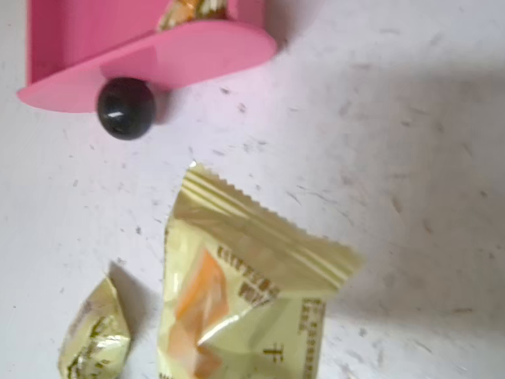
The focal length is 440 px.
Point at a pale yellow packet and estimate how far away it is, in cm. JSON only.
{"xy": [251, 276], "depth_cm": 9.3}
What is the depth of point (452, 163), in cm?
14.8
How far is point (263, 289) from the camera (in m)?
0.09
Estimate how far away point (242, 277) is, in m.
0.09
